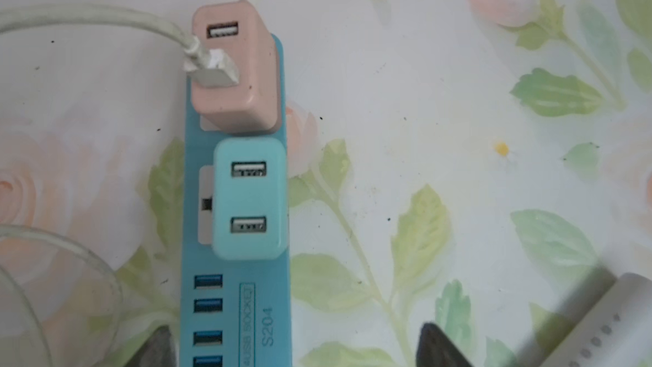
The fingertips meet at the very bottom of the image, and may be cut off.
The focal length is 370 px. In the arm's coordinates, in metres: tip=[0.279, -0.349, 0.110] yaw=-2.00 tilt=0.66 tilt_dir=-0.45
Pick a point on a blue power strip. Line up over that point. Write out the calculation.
Blue power strip: at (275, 293)
Where the gripper would land: (297, 280)
Error right in the image ≈ -0.011 m
Error up in the image ≈ -0.001 m
Image right, in the arm's axes = (cos(yaw), sin(yaw)) = (cos(-2.00), sin(-2.00)) = (-0.416, -0.909)
Image up, in the arm's axes = (-sin(yaw), cos(yaw)) = (0.909, -0.416)
Move = error right × image right + error up × image up = -0.011 × (-0.416, -0.909) + (-0.001) × (0.909, -0.416) = (0.004, 0.010) m
New position = tip + move = (0.279, -0.349) + (0.004, 0.010) = (0.283, -0.339) m
Distance to move = √(0.004² + 0.010²) = 0.011 m
Lined up before the move (within 0.02 m)? 0.011 < 0.02, so yes
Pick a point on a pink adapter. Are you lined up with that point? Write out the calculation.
Pink adapter: at (248, 99)
Where the gripper would land: (297, 280)
Error right in the image ≈ -0.019 m
Error up in the image ≈ 0.070 m
Image right, in the arm's axes = (cos(yaw), sin(yaw)) = (cos(-2.00), sin(-2.00)) = (-0.416, -0.909)
Image up, in the arm's axes = (-sin(yaw), cos(yaw)) = (0.909, -0.416)
Move = error right × image right + error up × image up = -0.019 × (-0.416, -0.909) + 0.070 × (0.909, -0.416) = (0.072, -0.012) m
New position = tip + move = (0.279, -0.349) + (0.072, -0.012) = (0.351, -0.361) m
Distance to move = √(0.072² + (-0.012)²) = 0.073 m
Lined up (within 0.02 m)? 0.073 ≥ 0.02, so no
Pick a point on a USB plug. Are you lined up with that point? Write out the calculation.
USB plug: at (208, 75)
Where the gripper would land: (297, 280)
Error right in the image ≈ -0.031 m
Error up in the image ≈ 0.075 m
Image right, in the arm's axes = (cos(yaw), sin(yaw)) = (cos(-2.00), sin(-2.00)) = (-0.416, -0.909)
Image up, in the arm's axes = (-sin(yaw), cos(yaw)) = (0.909, -0.416)
Move = error right × image right + error up × image up = -0.031 × (-0.416, -0.909) + 0.075 × (0.909, -0.416) = (0.081, -0.003) m
New position = tip + move = (0.279, -0.349) + (0.081, -0.003) = (0.360, -0.352) m
Distance to move = √(0.081² + (-0.003)²) = 0.081 m
Lined up (within 0.02 m)? 0.081 ≥ 0.02, so no
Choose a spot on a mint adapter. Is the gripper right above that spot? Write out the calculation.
Mint adapter: at (248, 198)
Where the gripper would land: (297, 280)
Error right in the image ≈ -0.018 m
Error up in the image ≈ 0.037 m
Image right, in the arm's axes = (cos(yaw), sin(yaw)) = (cos(-2.00), sin(-2.00)) = (-0.416, -0.909)
Image up, in the arm's axes = (-sin(yaw), cos(yaw)) = (0.909, -0.416)
Move = error right × image right + error up × image up = -0.018 × (-0.416, -0.909) + 0.037 × (0.909, -0.416) = (0.041, 0.001) m
New position = tip + move = (0.279, -0.349) + (0.041, 0.001) = (0.320, -0.348) m
Distance to move = √(0.041² + 0.001²) = 0.041 m
Lined up (within 0.02 m)? 0.041 ≥ 0.02, so no
